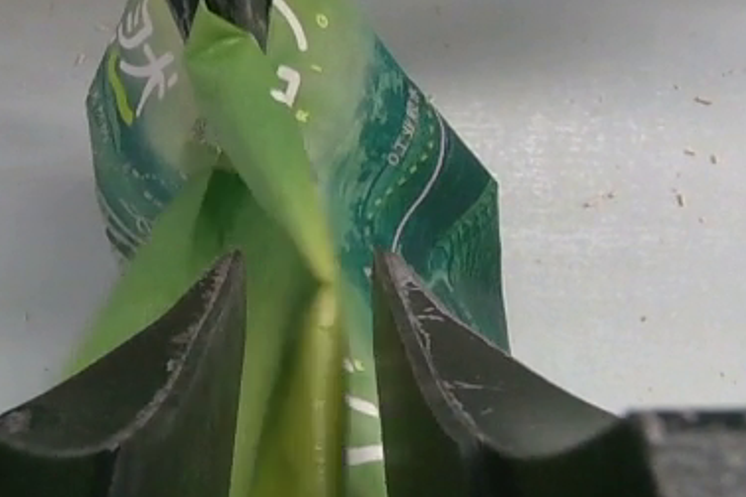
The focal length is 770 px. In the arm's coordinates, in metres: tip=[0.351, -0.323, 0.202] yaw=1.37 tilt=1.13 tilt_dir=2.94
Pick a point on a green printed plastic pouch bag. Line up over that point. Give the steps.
Green printed plastic pouch bag: pixel (298, 154)
Spot straight below the gripper: (309, 269)
Offset right in the image: about -0.003 m
Offset up in the image: about 0.026 m
Image right, in the arm's axes = (cos(yaw), sin(yaw)) = (cos(1.37), sin(1.37)) = (0.199, 0.980)
Image up, in the arm's axes = (-sin(yaw), cos(yaw)) = (-0.980, 0.199)
Move = offset right * image right + offset up * image up = -0.003 * (0.199, 0.980) + 0.026 * (-0.980, 0.199) = (-0.026, 0.002) m
Goal = tip + move = (0.351, -0.323) + (-0.026, 0.002) = (0.325, -0.321) m
Distance to move = sqrt((-0.026)^2 + 0.002^2) = 0.026 m
Already lined up (within 0.02 m)? 0.026 >= 0.02, so no
